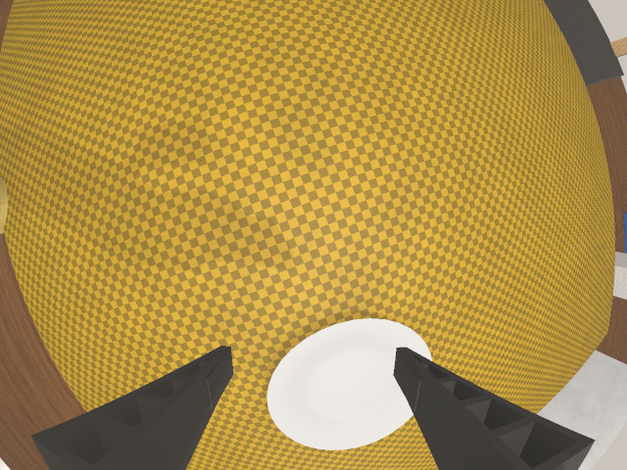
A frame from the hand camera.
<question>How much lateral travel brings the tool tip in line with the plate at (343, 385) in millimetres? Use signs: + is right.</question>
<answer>36</answer>
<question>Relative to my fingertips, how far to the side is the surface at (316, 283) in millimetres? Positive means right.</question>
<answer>3</answer>
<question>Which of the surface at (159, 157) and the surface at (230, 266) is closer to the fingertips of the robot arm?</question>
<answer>surface at (230, 266)</answer>
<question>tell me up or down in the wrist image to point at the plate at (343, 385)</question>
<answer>down</answer>
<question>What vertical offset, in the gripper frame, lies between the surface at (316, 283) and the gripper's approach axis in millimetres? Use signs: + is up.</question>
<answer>7</answer>
